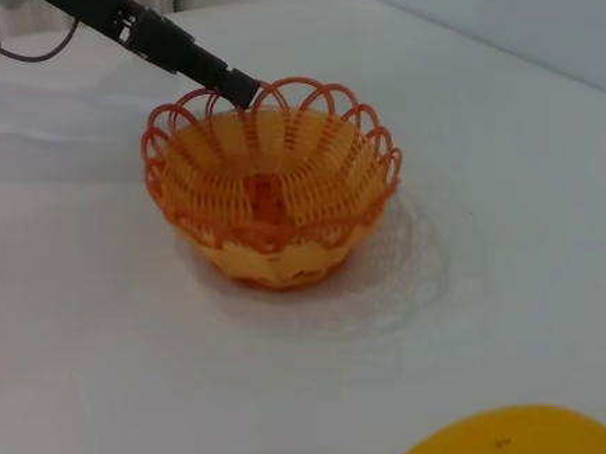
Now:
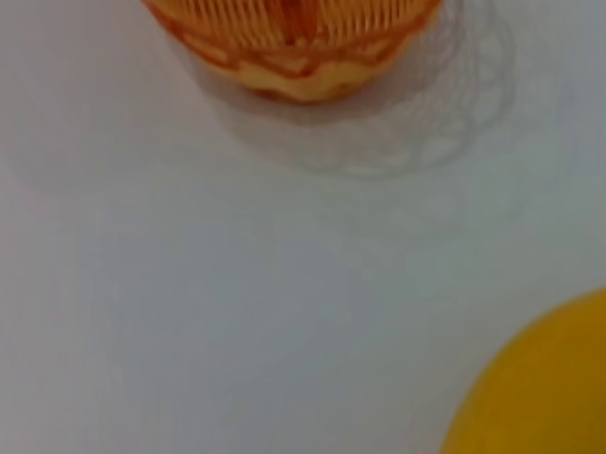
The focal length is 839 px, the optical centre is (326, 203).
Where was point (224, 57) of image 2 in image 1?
[212, 240]
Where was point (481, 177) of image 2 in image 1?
[418, 340]
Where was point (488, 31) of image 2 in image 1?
[430, 246]
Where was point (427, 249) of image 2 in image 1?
[370, 388]
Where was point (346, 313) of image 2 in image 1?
[299, 431]
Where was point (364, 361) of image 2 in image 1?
out of view
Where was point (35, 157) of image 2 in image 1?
[55, 325]
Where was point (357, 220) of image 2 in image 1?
[314, 368]
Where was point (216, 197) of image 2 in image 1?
[198, 352]
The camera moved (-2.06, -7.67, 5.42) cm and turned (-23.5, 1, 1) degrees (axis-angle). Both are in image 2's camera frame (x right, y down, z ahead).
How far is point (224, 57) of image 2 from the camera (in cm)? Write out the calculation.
In image 1: (212, 240)
Lens distortion: small
Without the rotation = (212, 240) rotated by (23.5, -1, -1) degrees = (186, -117)
Parallax in y = -117 - 57 = -174 px
Pixels from centre = -117 - 203 = -320 px
Depth = (focal length · move down - pixels from centre · move ahead) / parallax = (839 · (-7.67) - (-320) · 5.42) / (-174) = (-6435.13 - (-1734.4)) / (-174) = -4700.73 / (-174) = 27.0 cm
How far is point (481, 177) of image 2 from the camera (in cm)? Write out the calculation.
In image 1: (418, 340)
Lens distortion: small
Without the rotation = (418, 340) rotated by (23.5, -1, -1) degrees = (404, -11)
Parallax in y = -11 - 177 = -188 px
Pixels from centre = -11 - 203 = -214 px
Depth = (focal length · move down - pixels from centre · move ahead) / parallax = (839 · (-7.67) - (-214) · 5.42) / (-188) = (-6435.13 - (-1159.88)) / (-188) = -5275.25 / (-188) = 28.1 cm
